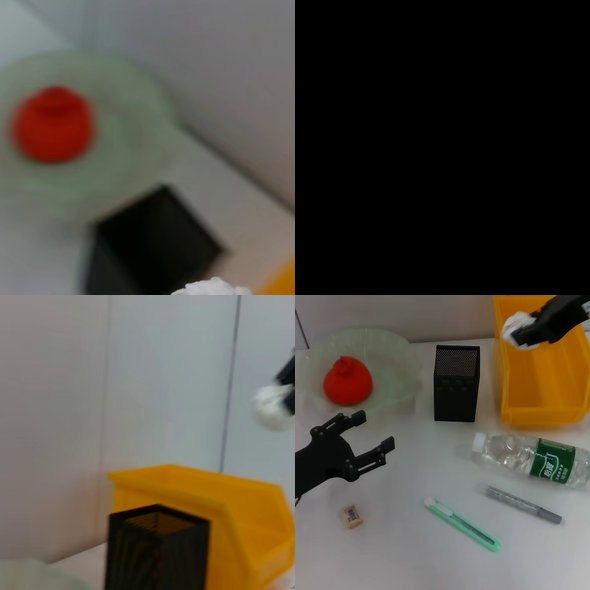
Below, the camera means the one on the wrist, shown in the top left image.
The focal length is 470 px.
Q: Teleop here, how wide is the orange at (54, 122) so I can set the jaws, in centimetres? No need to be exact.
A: Somewhere near 9 cm.
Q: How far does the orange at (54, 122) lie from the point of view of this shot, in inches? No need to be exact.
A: About 19 in from the camera.
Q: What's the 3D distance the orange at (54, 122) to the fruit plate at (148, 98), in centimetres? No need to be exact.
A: Best guess: 12 cm.
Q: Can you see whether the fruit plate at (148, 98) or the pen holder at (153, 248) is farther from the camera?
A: The fruit plate is the more distant one.
